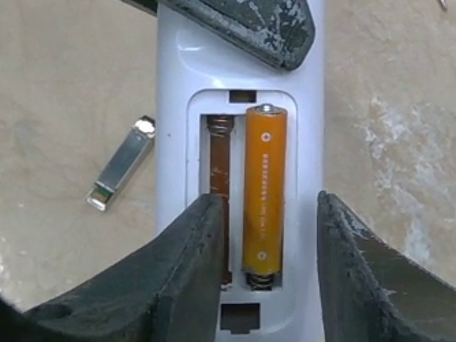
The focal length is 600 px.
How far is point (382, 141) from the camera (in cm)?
35.5
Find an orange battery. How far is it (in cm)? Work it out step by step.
Pixel: (265, 126)
Edge pixels: (262, 289), (266, 104)
Apparent size = √((266 - 262)² + (289 - 104)²) = 185 px
Real size ≈ 4.8 cm
Distance from the camera = focal length · real size / apparent size = 600 · 4.8 / 185 = 15.6 cm
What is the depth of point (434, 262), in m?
0.325
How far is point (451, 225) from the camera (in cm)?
33.3
